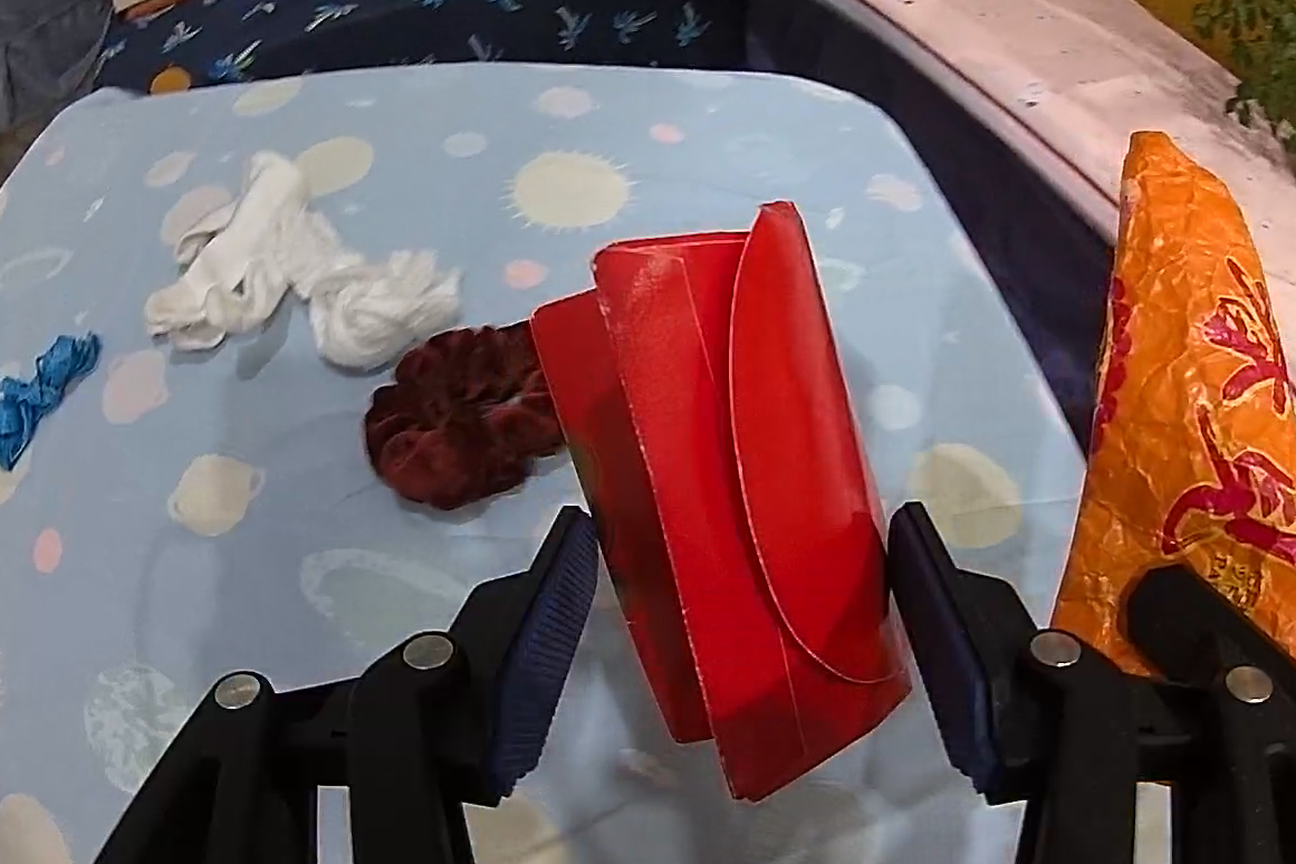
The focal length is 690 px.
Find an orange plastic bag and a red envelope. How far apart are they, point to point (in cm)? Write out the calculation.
Orange plastic bag: at (1197, 461), depth ≈ 10.6 cm
Red envelope: at (694, 375), depth ≈ 9.4 cm
Offset in the image plane ≈ 9.3 cm
Depth offset = 10.6 - 9.4 = 1.2 cm
Total distance = √(offset in the image plane² + depth offset²) = √(9.3² + 1.2²) = 9.4 cm
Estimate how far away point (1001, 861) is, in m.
0.179
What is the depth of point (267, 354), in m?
0.243
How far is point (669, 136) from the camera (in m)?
0.394
